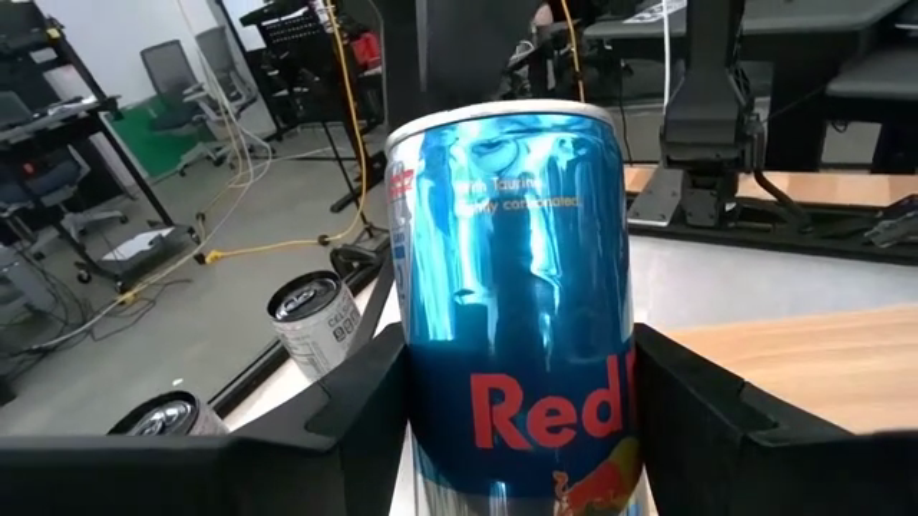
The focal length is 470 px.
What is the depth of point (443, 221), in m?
0.086
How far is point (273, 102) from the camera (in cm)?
468.7
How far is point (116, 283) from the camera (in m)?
2.968
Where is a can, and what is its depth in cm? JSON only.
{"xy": [505, 172], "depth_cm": 8.2}
